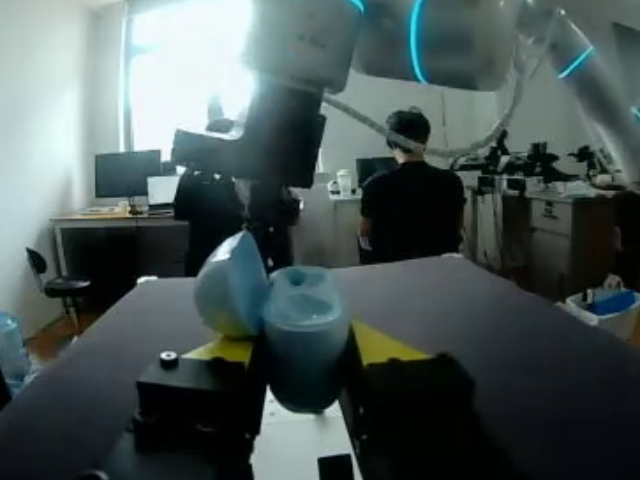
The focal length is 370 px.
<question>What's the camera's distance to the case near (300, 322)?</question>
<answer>0.106 m</answer>
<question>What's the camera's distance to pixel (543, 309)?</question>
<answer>0.459 m</answer>
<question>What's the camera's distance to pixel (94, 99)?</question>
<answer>2.496 m</answer>
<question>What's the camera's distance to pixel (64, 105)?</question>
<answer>2.100 m</answer>
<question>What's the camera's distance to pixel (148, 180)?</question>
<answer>2.150 m</answer>
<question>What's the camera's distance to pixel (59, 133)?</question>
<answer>2.076 m</answer>
